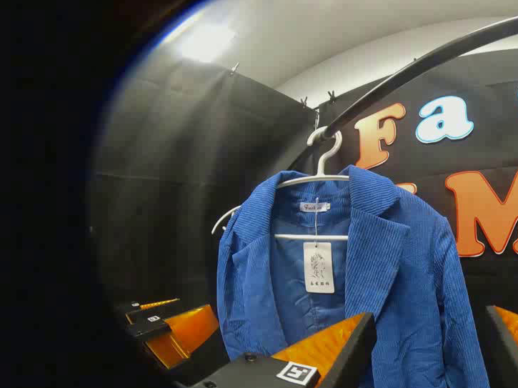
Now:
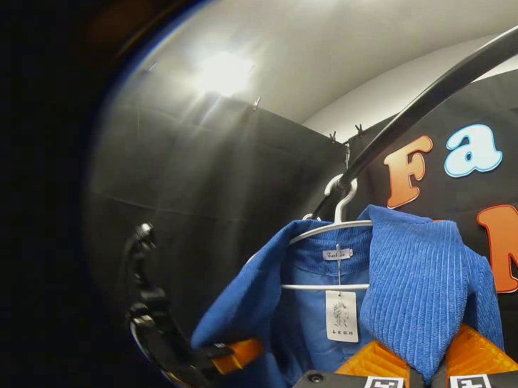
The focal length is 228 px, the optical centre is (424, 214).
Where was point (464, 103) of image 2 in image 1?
[441, 76]
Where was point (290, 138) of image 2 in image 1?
[262, 101]
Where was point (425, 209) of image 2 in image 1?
[394, 171]
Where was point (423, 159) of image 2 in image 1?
[394, 125]
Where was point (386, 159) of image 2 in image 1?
[358, 124]
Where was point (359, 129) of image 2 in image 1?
[331, 95]
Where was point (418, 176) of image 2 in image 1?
[388, 141]
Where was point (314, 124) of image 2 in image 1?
[286, 89]
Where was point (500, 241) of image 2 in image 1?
[466, 205]
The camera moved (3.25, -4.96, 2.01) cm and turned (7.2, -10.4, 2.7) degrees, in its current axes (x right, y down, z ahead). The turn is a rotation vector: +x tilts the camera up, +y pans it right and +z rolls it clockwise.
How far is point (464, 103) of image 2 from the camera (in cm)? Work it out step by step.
Same point in image 1: (441, 76)
Lens distortion: too large to triangulate
Estimated depth: about 98.4 cm
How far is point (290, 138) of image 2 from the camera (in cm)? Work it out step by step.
Same point in image 1: (262, 101)
Lens distortion: too large to triangulate
Estimated depth: about 111.4 cm
